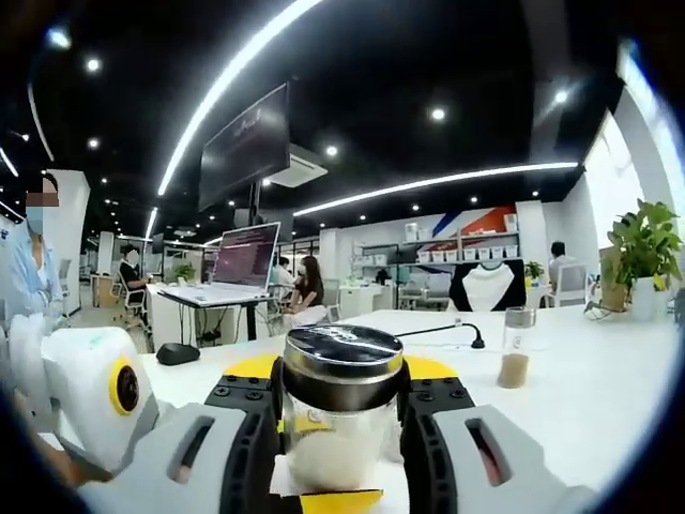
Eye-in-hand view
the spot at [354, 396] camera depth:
3 in
